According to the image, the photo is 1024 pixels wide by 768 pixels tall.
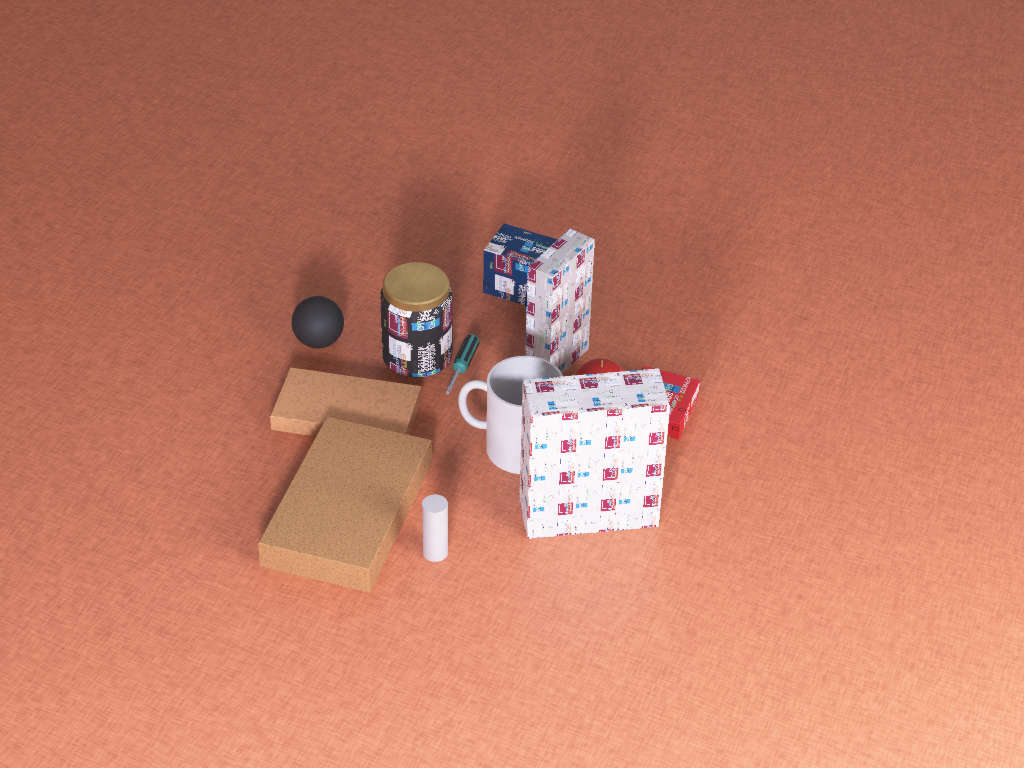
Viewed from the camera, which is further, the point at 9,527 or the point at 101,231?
the point at 101,231

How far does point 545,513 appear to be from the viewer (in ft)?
7.878

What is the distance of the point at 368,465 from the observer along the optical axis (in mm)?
2455

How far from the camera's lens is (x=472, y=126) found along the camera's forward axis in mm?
3034

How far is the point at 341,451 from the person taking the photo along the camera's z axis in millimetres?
2472

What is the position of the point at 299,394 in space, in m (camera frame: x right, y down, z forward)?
(-0.261, 0.013, 2.567)

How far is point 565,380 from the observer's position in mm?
2340

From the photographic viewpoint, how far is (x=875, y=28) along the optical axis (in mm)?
3247

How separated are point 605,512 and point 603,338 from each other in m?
0.346

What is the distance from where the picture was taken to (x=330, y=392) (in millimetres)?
2571

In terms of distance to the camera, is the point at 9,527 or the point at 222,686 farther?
the point at 9,527

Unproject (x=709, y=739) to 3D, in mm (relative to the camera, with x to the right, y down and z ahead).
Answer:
(210, 377, 2215)

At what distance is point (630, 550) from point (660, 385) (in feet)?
0.685

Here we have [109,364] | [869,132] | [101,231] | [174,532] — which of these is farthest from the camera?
[869,132]

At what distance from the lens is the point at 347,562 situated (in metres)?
2.340

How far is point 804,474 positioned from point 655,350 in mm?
279

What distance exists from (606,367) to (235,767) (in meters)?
0.695
